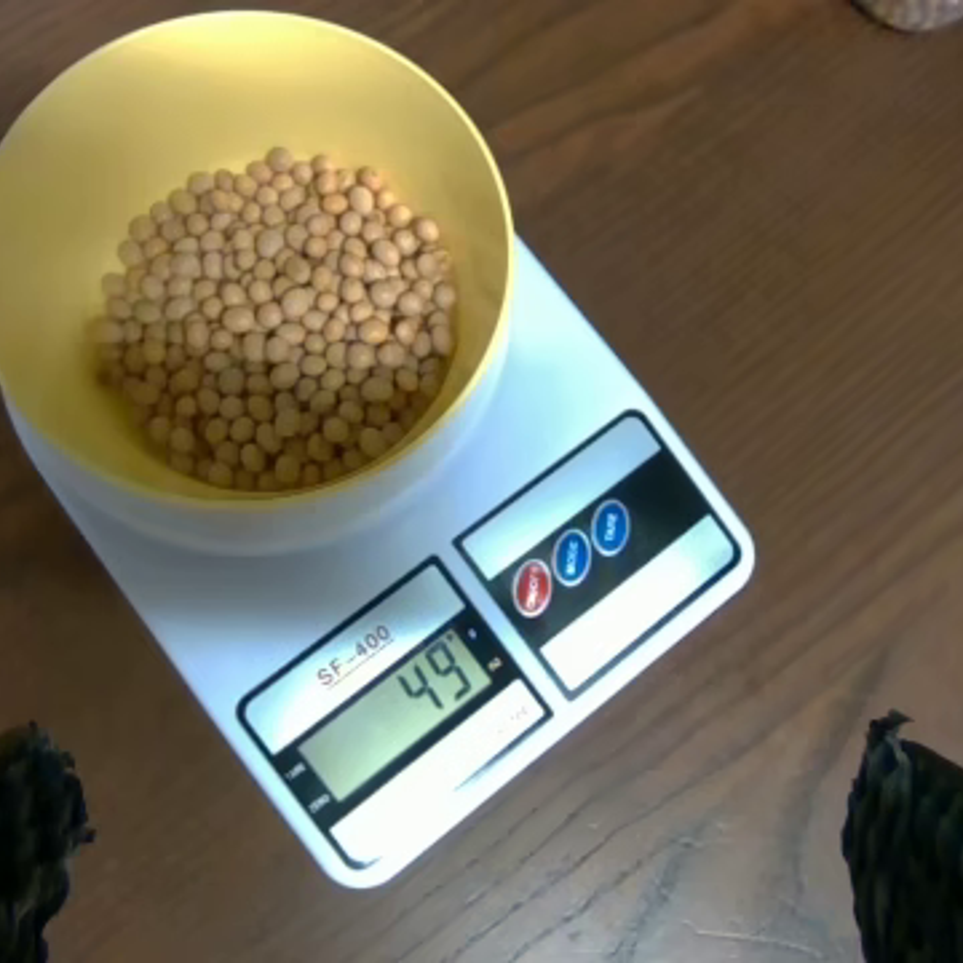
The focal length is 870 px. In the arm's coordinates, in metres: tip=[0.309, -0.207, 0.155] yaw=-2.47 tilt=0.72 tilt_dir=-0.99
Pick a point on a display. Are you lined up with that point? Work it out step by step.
Display: pixel (410, 702)
Where the gripper would land, going straight down: (425, 745)
Offset right in the picture: about -0.004 m
Offset up in the picture: about 0.011 m
Picture right, in the arm's axes = (cos(yaw), sin(yaw)) = (cos(-2.47), sin(-2.47)) = (-0.783, -0.622)
Picture up, in the arm's axes = (-sin(yaw), cos(yaw)) = (0.622, -0.783)
Move = offset right * picture right + offset up * picture up = -0.004 * (-0.783, -0.622) + 0.011 * (0.622, -0.783) = (0.010, -0.006) m
New position = tip + move = (0.309, -0.207) + (0.010, -0.006) = (0.319, -0.213) m
Distance to move = sqrt(0.010^2 + (-0.006)^2) = 0.012 m
Lined up (within 0.02 m)? 0.012 < 0.02, so yes
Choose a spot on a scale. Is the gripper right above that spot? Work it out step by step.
Scale: pixel (651, 629)
Where the gripper would land, going straight down: (425, 745)
Offset right in the picture: about 0.063 m
Offset up in the picture: about 0.031 m
Picture right, in the arm's axes = (cos(yaw), sin(yaw)) = (cos(-2.47), sin(-2.47)) = (-0.783, -0.622)
Picture up, in the arm's axes = (-sin(yaw), cos(yaw)) = (0.622, -0.783)
Move = offset right * picture right + offset up * picture up = 0.063 * (-0.783, -0.622) + 0.031 * (0.622, -0.783) = (-0.030, -0.063) m
New position = tip + move = (0.309, -0.207) + (-0.030, -0.063) = (0.279, -0.270) m
Distance to move = sqrt((-0.030)^2 + (-0.063)^2) = 0.070 m
Lined up (within 0.02 m)? 0.070 >= 0.02, so no
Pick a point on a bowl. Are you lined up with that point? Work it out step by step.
Bowl: pixel (36, 161)
Where the gripper would land, going straight down: (425, 745)
Offset right in the picture: about -0.094 m
Offset up in the picture: about 0.128 m
Picture right, in the arm's axes = (cos(yaw), sin(yaw)) = (cos(-2.47), sin(-2.47)) = (-0.783, -0.622)
Picture up, in the arm's axes = (-sin(yaw), cos(yaw)) = (0.622, -0.783)
Move = offset right * picture right + offset up * picture up = -0.094 * (-0.783, -0.622) + 0.128 * (0.622, -0.783) = (0.153, -0.042) m
New position = tip + move = (0.309, -0.207) + (0.153, -0.042) = (0.462, -0.249) m
Distance to move = sqrt(0.153^2 + (-0.042)^2) = 0.159 m
Lined up (within 0.02 m)? 0.159 >= 0.02, so no
